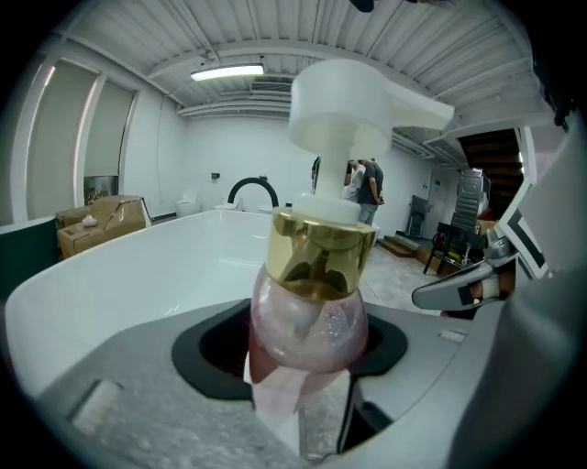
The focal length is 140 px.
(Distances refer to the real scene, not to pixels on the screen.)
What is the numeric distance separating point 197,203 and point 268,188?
299.2cm

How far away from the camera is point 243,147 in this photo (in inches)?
108.23

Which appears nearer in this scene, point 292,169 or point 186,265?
point 186,265

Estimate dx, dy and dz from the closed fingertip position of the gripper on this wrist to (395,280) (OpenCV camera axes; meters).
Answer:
(1.334, 0.592, 1.421)

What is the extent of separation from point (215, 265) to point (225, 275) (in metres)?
0.154

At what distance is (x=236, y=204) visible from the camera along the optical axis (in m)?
2.661

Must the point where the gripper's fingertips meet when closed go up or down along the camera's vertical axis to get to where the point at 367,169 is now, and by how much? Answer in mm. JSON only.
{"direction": "up", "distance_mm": 924}

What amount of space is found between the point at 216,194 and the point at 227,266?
2.524m

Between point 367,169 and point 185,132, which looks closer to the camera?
point 367,169

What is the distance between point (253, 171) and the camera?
2905 mm

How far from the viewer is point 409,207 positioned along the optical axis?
3.201 m

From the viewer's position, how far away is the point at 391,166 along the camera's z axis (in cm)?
291.2

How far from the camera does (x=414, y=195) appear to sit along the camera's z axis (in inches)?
118.63

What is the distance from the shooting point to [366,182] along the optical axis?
1782 millimetres

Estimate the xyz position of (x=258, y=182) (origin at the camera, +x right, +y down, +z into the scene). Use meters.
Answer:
(-0.136, -0.189, 0.508)

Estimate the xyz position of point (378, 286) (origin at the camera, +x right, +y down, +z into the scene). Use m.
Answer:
(0.973, 0.628, 1.393)

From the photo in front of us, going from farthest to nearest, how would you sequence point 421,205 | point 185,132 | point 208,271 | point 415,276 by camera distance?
point 421,205
point 185,132
point 415,276
point 208,271

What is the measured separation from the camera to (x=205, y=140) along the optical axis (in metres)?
2.615

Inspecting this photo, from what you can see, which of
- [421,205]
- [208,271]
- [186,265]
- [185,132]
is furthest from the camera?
[421,205]

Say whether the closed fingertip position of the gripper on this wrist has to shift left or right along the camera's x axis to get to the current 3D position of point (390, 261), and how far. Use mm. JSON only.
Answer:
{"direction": "right", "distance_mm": 1725}

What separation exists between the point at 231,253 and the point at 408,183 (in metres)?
4.386

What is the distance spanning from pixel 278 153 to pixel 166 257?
2.960 metres

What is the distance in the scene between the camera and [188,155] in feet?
8.708

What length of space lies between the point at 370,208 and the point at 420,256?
6.157ft

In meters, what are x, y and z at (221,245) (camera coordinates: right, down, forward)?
(-0.659, 0.129, 1.182)

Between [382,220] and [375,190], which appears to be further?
[382,220]

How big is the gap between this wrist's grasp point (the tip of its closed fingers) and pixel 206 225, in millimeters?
1158
